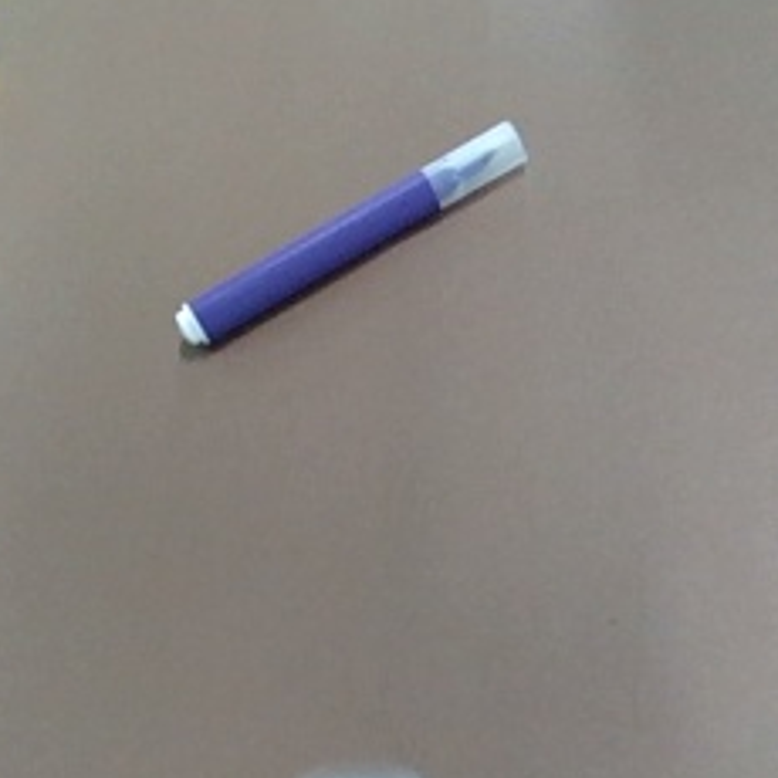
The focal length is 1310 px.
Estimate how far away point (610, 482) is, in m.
0.369
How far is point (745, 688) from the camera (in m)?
0.326
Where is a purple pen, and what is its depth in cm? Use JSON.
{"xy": [485, 157], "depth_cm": 44.7}
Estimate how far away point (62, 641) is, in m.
0.386
